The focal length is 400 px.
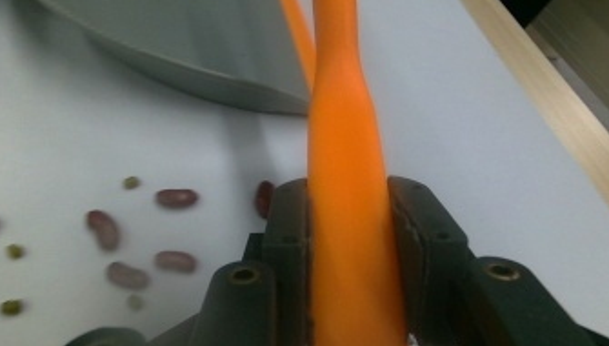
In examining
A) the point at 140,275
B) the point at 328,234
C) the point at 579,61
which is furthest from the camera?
the point at 579,61

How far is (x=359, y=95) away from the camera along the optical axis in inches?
3.75

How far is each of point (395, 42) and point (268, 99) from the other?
0.13 meters

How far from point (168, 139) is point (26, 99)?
0.06 m

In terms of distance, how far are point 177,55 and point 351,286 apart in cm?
17.2

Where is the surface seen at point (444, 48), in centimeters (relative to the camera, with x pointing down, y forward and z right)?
(-9.1, 28.9, 10.2)

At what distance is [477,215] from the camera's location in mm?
199

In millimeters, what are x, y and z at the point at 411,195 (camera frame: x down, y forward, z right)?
(5, 93, 25)

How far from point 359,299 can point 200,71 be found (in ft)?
0.43

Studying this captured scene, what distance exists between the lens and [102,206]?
15.1cm

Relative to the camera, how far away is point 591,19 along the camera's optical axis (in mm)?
1191

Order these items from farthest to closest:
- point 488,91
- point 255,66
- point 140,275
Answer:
point 488,91
point 255,66
point 140,275

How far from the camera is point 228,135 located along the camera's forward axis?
0.617 ft

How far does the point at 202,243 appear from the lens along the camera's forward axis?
0.500 ft

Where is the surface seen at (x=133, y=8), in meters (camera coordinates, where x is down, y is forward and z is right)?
(-0.091, 0.222, -0.094)

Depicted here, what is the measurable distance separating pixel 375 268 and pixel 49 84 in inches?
6.73

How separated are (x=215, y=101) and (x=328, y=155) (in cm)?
11.9

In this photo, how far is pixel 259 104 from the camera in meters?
0.19

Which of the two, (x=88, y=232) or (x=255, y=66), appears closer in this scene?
(x=88, y=232)

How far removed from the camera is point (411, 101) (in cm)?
24.2

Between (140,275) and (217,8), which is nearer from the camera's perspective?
(140,275)

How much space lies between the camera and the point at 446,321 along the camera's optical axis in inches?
2.97

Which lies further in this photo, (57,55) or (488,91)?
(488,91)
